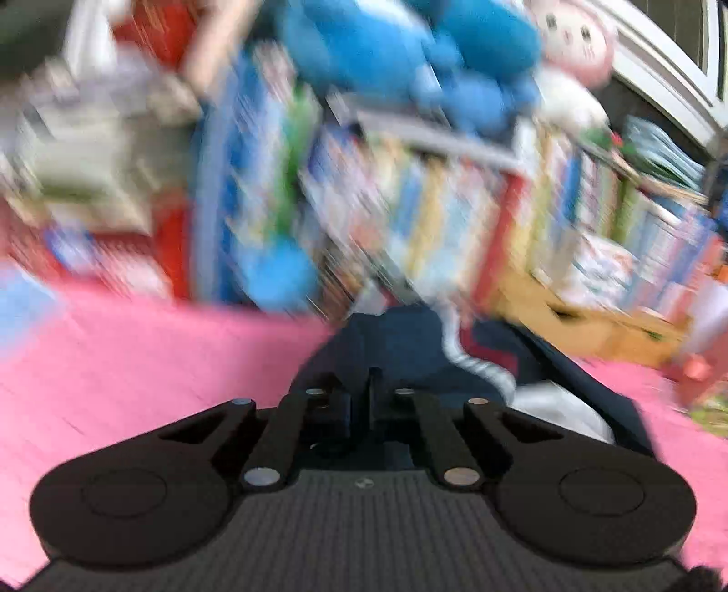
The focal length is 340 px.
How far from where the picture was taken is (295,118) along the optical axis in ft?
0.988

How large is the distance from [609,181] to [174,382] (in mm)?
604

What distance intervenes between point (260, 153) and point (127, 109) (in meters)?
0.147

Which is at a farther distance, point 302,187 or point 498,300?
point 498,300

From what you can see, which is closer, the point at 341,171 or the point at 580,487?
the point at 580,487

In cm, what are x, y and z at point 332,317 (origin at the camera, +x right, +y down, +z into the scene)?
(-3.5, 2.7, 39.9)

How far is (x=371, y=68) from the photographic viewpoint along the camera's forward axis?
0.958 feet

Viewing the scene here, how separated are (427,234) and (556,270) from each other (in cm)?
19.6

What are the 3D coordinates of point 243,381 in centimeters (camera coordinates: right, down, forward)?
(-10.6, 7.7, 28.2)

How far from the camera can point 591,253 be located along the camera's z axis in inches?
14.77

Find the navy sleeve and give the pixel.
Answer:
[400, 350]

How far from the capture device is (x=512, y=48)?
0.909ft

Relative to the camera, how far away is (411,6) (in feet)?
0.869

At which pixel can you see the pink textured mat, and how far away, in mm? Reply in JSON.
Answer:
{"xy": [150, 359], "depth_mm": 265}

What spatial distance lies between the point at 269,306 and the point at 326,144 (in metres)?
0.182

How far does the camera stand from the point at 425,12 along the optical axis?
0.904 feet

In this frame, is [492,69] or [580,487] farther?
[492,69]

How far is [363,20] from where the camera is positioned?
0.819ft

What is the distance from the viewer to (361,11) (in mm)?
242
